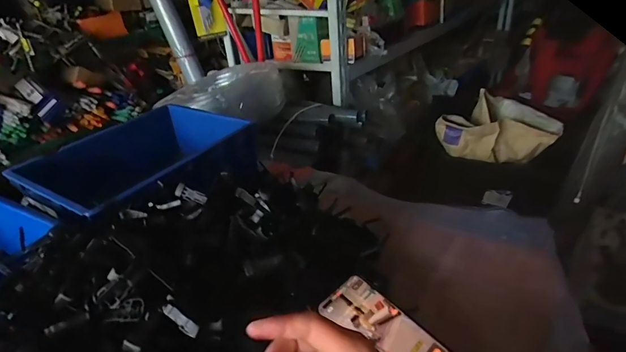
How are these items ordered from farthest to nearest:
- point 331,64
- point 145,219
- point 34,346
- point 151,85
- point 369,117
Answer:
point 151,85, point 369,117, point 331,64, point 145,219, point 34,346

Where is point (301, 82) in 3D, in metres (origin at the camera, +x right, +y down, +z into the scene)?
(-0.046, -0.390, 1.525)

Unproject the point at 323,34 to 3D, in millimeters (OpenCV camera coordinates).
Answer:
(31, -417, 1081)

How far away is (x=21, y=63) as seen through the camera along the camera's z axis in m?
1.43

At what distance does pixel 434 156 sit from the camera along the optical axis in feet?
4.01

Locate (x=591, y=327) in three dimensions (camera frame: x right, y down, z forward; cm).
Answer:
(46.6, 25.4, 61.4)

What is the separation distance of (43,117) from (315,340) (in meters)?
1.79

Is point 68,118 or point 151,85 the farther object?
point 151,85

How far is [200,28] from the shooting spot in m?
1.22

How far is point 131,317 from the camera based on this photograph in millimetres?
350

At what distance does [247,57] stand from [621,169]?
1172mm

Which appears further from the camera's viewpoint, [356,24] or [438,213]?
[356,24]

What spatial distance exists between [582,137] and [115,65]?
6.630 ft

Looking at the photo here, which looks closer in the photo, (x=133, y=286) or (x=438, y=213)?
(x=133, y=286)

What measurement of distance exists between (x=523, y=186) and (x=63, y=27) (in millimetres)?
1864

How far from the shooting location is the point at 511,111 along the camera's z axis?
1169mm

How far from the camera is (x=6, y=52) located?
4.546ft

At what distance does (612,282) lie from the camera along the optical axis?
0.74 metres

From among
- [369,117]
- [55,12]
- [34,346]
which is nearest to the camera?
[34,346]

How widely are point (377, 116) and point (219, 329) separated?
1032 mm

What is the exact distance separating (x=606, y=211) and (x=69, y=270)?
1131 mm

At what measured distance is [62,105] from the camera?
158.8 centimetres

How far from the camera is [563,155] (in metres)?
1.11
